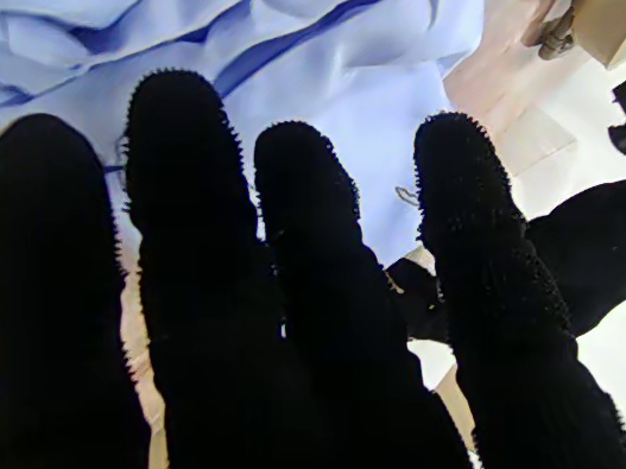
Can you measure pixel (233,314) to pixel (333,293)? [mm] 18 mm
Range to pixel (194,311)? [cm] 9.8 cm
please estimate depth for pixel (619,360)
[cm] 65.5 cm
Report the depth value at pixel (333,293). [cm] 10.8 cm
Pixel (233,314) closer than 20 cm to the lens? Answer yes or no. Yes
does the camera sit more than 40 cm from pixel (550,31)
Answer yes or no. Yes
